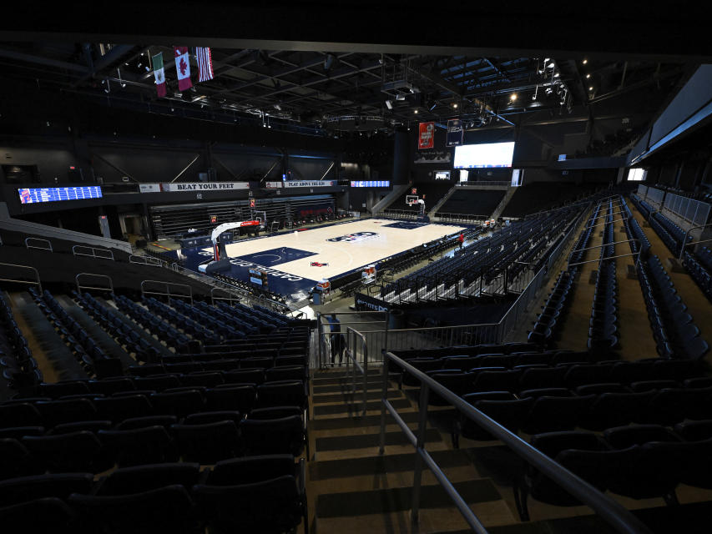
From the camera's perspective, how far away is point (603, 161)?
2810 centimetres

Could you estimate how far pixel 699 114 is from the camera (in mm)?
7678

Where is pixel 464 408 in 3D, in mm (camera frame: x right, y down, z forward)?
(535, 704, 1625)

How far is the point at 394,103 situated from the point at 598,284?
610 inches

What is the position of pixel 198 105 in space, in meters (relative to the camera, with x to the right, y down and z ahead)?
(-14.60, -14.89, 28.75)

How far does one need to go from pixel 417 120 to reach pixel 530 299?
114ft

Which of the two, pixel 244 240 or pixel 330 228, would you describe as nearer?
pixel 244 240

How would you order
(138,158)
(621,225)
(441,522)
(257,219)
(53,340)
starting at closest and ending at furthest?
(441,522) < (53,340) < (621,225) < (138,158) < (257,219)

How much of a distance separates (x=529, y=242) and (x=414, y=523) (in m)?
15.7

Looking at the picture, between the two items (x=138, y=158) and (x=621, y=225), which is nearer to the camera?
(x=621, y=225)

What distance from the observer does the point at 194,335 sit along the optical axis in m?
8.36

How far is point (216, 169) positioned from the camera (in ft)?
107

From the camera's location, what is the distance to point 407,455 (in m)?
2.99

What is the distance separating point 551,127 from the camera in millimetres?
37131

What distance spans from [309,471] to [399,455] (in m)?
0.84

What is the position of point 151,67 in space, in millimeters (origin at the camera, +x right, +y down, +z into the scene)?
(-12998, -12669, 19617)

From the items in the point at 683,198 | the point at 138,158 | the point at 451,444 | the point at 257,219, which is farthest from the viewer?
the point at 257,219

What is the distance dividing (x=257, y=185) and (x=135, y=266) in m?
20.5

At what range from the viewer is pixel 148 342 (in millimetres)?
7202

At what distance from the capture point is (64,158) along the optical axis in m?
21.5

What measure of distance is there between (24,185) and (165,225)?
507 inches

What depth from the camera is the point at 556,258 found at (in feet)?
40.5
